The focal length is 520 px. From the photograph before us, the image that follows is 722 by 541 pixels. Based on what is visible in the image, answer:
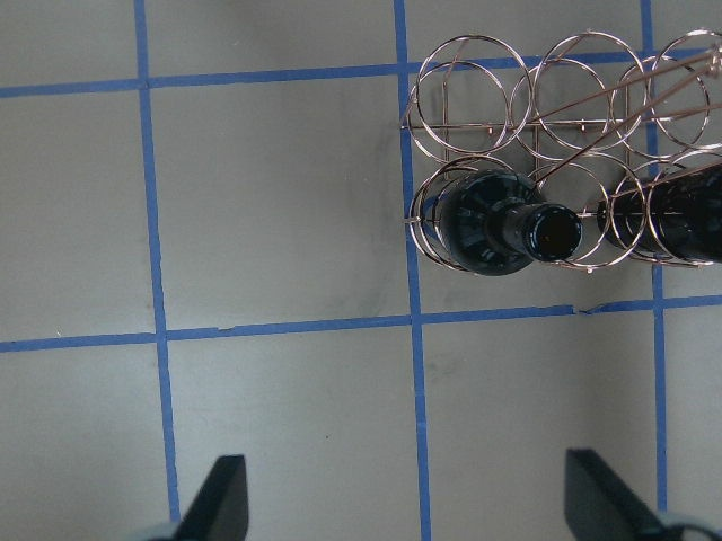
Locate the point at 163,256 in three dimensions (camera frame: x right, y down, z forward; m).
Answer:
(-0.193, -0.010, 0.492)

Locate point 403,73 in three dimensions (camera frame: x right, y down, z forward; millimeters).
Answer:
(33, -182, 490)

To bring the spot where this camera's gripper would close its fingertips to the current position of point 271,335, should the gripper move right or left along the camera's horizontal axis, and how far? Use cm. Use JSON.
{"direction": "left", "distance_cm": 10.3}

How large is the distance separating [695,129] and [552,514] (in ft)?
1.31

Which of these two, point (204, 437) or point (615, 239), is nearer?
point (615, 239)

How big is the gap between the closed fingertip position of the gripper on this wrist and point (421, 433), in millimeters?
364

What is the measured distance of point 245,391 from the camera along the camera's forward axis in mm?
501

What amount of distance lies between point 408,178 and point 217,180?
181mm

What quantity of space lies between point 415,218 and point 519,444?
24.5 cm

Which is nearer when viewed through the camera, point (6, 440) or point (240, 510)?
point (240, 510)

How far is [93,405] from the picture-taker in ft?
1.63

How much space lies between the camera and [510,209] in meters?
0.30

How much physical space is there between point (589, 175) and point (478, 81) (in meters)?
0.14

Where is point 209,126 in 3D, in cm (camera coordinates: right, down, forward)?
(-14.8, -13.1, 48.7)

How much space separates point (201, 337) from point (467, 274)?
0.26 metres

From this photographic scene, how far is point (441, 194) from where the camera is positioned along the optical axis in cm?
37.5

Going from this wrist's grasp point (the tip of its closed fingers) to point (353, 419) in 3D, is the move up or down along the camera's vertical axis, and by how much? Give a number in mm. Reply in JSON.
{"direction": "down", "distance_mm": 88}

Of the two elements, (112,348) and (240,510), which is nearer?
(240,510)

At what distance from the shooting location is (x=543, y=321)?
1.655 feet

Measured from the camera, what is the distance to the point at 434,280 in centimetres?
50.0

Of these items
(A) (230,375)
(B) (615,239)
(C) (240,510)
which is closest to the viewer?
(C) (240,510)

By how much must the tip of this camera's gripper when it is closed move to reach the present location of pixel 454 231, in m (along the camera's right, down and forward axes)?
(0.045, -0.083, 0.177)

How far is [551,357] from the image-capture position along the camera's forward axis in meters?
0.51

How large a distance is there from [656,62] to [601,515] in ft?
1.58

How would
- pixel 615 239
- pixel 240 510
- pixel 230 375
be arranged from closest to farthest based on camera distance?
pixel 240 510, pixel 615 239, pixel 230 375

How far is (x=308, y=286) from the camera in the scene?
497 mm

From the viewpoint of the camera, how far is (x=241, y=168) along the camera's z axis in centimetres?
49.0
